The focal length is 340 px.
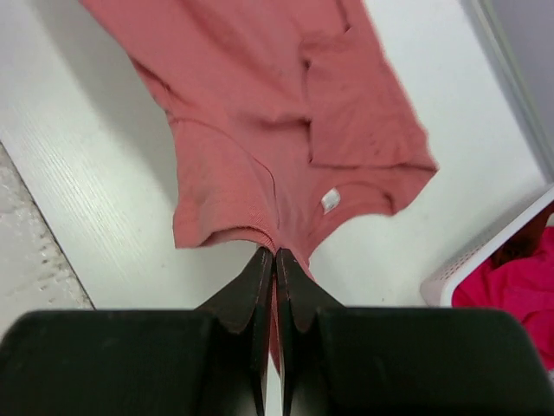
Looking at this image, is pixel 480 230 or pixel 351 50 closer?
pixel 351 50

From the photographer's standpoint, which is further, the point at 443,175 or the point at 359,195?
the point at 443,175

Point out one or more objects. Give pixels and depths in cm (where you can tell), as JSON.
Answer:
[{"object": "salmon-pink t-shirt", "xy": [251, 104]}, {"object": "small white tag", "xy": [330, 200], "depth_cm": 44.3}]

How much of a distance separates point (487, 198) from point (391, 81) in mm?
248

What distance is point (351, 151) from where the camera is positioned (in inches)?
17.53

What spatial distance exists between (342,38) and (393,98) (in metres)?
0.108

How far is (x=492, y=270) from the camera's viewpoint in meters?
0.454

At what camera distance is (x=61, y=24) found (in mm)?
419

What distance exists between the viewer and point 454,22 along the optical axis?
546mm

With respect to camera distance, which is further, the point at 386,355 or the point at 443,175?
the point at 443,175

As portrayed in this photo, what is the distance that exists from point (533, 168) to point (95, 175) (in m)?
0.673

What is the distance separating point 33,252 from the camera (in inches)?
15.64

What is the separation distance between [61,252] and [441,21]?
64.7 centimetres

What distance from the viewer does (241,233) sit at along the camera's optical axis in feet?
0.534

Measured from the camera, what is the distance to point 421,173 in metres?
0.481

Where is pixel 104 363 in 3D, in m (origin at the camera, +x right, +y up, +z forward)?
(-0.015, -0.014, 0.030)

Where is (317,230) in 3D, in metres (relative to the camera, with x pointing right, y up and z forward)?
(0.056, -0.031, 0.440)

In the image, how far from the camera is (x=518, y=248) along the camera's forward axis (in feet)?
1.527
